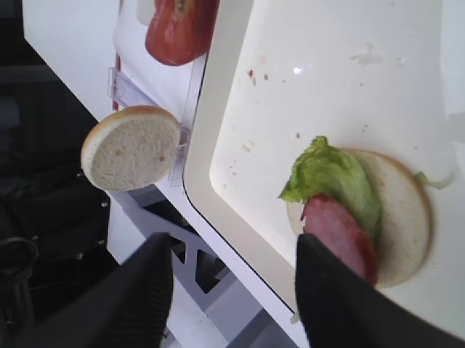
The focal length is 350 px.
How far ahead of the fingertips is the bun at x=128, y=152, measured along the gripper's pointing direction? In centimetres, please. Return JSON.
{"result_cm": 19.7}
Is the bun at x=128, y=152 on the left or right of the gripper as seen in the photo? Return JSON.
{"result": "left"}
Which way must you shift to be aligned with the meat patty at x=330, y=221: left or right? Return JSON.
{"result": "right"}
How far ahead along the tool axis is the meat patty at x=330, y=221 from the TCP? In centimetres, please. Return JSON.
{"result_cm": 7.5}
